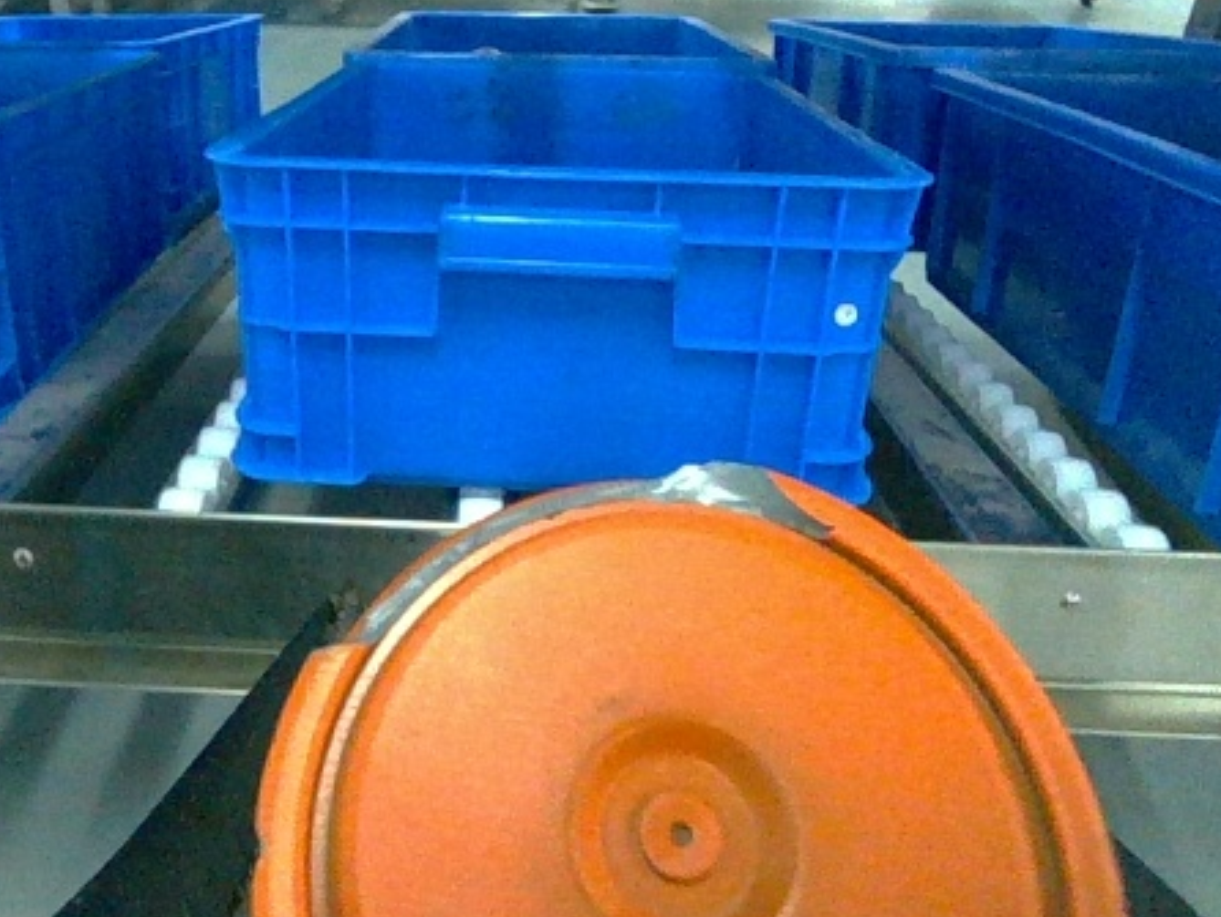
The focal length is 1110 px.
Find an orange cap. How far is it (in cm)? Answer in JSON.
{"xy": [691, 767], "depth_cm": 6.7}
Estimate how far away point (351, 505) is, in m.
0.580
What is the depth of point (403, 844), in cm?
7.9
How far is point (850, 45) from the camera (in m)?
0.994
